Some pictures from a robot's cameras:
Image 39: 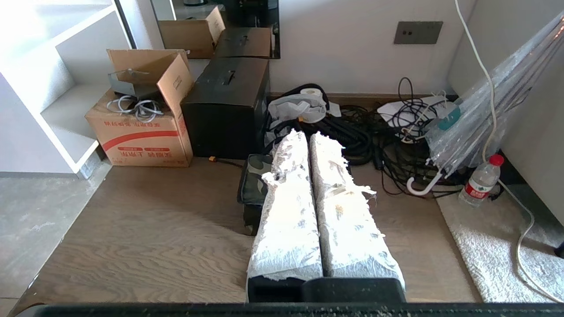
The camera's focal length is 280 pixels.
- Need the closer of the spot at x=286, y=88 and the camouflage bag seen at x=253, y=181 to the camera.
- The camouflage bag seen at x=253, y=181
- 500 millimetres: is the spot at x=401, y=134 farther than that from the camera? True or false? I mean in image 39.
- True
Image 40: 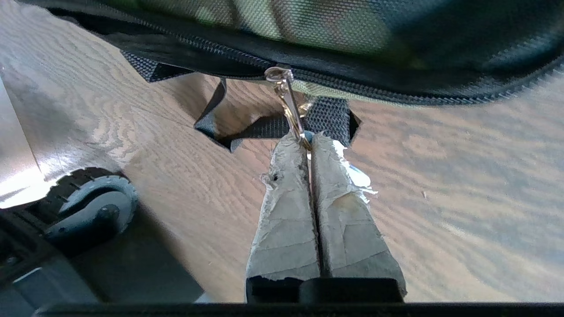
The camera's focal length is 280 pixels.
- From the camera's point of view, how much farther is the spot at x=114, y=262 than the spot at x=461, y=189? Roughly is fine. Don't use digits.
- One hundred seventy-nine millimetres
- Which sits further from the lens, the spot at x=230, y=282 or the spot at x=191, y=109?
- The spot at x=230, y=282
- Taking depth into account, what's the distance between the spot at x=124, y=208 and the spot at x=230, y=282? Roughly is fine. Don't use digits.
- Two hundred forty-two millimetres
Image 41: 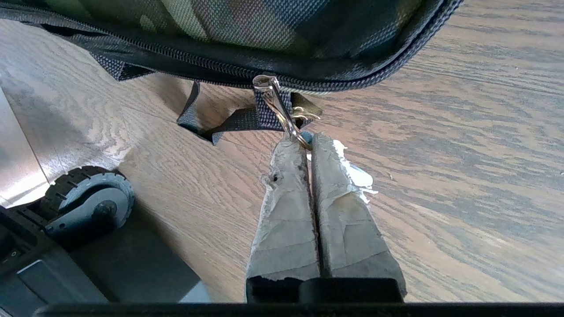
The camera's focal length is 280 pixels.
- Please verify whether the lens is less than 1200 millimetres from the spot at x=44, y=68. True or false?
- True
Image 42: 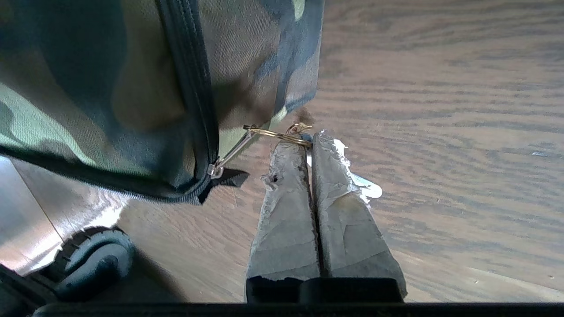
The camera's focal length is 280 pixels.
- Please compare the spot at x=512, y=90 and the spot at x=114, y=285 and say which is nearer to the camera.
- The spot at x=512, y=90
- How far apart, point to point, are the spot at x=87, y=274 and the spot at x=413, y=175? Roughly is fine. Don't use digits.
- Six hundred twenty-two millimetres
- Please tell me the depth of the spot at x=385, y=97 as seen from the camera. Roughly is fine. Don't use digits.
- Two hundred forty-four millimetres
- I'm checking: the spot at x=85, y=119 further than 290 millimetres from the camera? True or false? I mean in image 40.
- True
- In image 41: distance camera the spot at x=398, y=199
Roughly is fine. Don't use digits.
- Two hundred ninety-seven millimetres
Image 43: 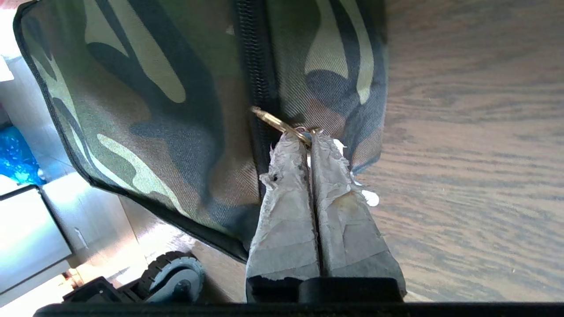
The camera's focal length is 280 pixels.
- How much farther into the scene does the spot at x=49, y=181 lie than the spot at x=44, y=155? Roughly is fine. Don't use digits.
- Two hundred eighteen millimetres
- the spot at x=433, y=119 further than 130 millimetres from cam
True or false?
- True
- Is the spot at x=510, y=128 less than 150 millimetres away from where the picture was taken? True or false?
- False
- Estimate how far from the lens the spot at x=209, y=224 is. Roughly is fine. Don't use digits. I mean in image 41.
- Five hundred one millimetres
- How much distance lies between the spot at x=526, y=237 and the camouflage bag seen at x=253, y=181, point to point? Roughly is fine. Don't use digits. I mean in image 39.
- Eight hundred thirty-nine millimetres
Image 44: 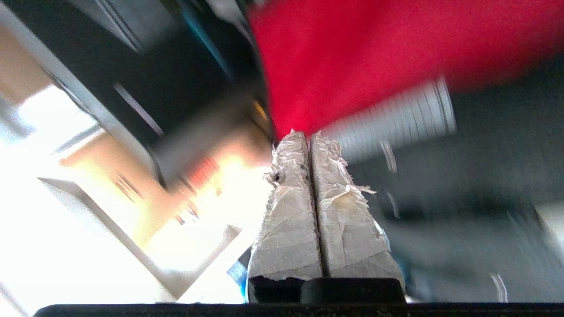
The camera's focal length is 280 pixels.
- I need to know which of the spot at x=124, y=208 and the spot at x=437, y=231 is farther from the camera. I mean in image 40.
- The spot at x=124, y=208
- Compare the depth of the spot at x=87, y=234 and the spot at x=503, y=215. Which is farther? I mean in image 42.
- The spot at x=87, y=234
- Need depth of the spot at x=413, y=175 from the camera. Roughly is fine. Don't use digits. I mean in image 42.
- Two hundred sixty-five millimetres
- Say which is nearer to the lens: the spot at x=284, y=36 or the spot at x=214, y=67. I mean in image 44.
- The spot at x=284, y=36
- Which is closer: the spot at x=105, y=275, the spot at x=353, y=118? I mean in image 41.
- The spot at x=353, y=118
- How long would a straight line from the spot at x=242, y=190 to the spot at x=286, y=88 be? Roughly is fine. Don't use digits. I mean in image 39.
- Seven hundred twenty-two millimetres
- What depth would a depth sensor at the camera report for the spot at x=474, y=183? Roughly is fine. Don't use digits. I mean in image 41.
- Two hundred fifty-four millimetres
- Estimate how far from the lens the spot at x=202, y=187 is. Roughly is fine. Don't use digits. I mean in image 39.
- One thousand eight millimetres
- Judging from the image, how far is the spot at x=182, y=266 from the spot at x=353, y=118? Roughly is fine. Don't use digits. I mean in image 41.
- Four hundred twenty-two millimetres
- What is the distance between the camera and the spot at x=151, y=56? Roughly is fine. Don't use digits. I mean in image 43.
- One hundred seventy-six millimetres
